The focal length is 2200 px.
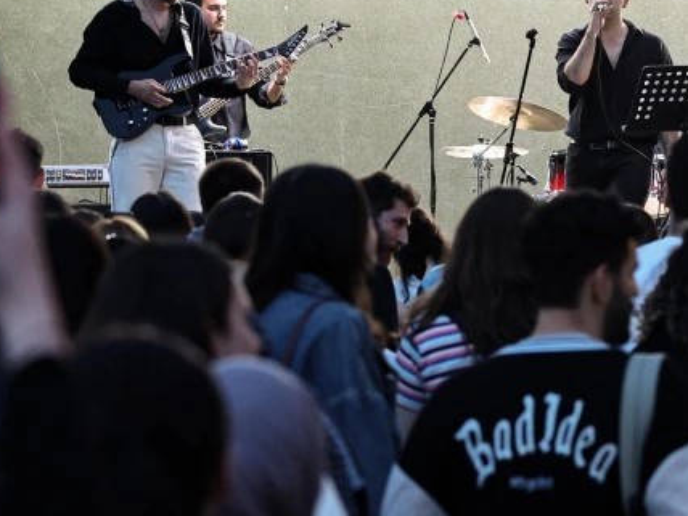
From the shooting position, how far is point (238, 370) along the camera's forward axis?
8.49 feet

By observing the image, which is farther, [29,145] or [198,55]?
[198,55]

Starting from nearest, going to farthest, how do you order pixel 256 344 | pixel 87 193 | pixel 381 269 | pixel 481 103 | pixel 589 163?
pixel 256 344
pixel 381 269
pixel 589 163
pixel 481 103
pixel 87 193

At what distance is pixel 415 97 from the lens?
18.2 m

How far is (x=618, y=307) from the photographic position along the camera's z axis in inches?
217

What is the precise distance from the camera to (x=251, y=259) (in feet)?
16.5

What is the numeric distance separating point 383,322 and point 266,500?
4240mm

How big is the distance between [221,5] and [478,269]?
8.08 m

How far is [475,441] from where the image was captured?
401cm

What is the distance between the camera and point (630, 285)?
15.3 feet

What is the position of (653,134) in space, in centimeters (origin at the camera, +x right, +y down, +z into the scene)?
(152, -61, 1075)

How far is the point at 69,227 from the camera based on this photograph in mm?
4205

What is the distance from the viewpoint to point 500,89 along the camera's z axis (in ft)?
59.7

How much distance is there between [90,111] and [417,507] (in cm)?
1431

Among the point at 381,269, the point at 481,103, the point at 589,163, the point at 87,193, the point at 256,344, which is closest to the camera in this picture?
the point at 256,344

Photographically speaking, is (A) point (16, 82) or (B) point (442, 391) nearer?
(B) point (442, 391)

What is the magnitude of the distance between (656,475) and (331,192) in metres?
1.25

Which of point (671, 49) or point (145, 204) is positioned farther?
point (671, 49)

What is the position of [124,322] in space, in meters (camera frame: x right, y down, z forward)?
(-0.33, 0.10, 3.31)

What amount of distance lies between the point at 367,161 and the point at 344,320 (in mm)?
13585

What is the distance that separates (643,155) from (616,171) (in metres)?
0.17

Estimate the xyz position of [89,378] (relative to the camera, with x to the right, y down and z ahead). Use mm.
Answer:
(-245, 116, 2144)

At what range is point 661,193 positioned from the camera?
11.5 m
